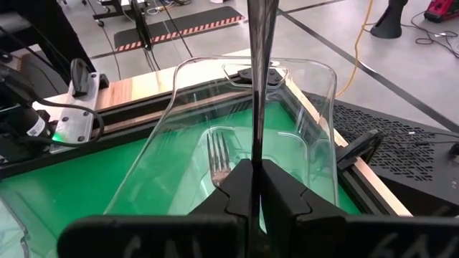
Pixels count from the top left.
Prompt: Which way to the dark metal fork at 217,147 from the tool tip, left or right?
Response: left

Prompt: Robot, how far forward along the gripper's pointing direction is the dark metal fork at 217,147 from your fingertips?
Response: 8.0 in

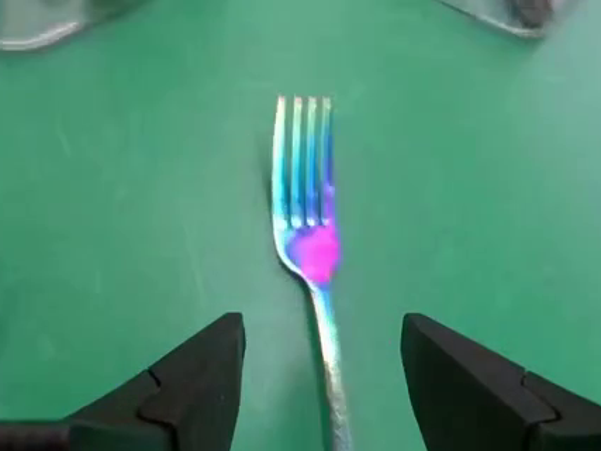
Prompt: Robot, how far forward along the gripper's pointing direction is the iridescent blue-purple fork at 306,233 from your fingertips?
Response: 2.8 in

